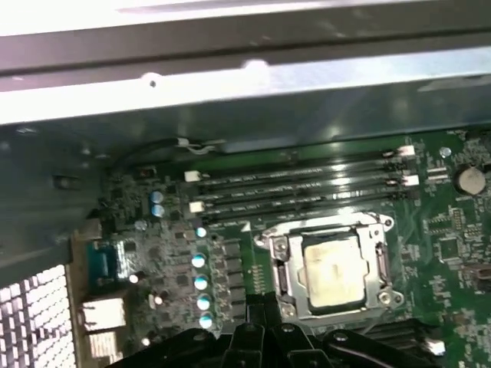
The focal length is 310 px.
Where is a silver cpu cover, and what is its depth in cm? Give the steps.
Position in the image: (330, 264)
Edges: (274, 277), (387, 262)
Apparent size = √((387 - 274)² + (277 - 262)²) = 114 px
Physical size ≈ 8.1 cm
Depth = focal length × physical size / apparent size = 310 × 8.1 / 114 = 22.0 cm
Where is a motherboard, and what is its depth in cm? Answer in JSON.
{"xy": [365, 233], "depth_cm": 21.3}
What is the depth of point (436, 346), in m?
0.202
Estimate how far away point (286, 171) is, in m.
0.217
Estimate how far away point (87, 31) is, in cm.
6.6
